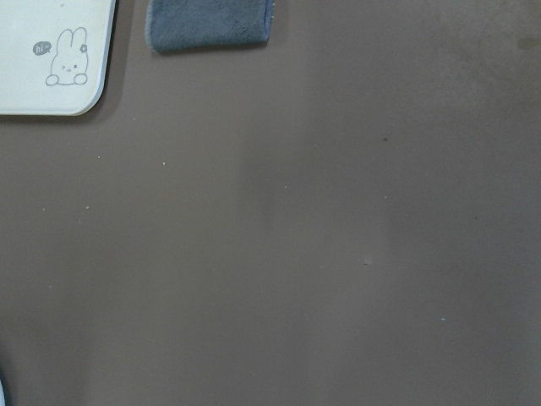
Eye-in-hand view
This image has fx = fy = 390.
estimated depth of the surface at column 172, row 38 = 0.366m
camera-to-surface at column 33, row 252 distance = 0.419m
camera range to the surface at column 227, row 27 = 0.347m
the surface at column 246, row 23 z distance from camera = 0.340m
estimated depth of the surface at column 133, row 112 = 0.388m
